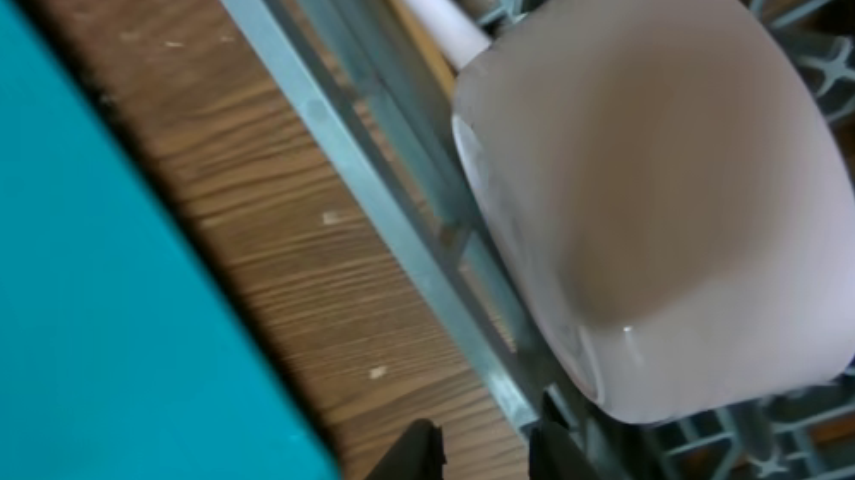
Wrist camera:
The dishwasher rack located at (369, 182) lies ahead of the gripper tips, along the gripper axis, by 6.4 centimeters.
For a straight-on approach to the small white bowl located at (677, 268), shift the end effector 3.9 centimeters to the right and 2.1 centimeters up.
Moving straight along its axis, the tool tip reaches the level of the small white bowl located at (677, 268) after 2.9 centimeters.
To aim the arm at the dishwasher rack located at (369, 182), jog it 2.9 centimeters to the left and 2.7 centimeters up.
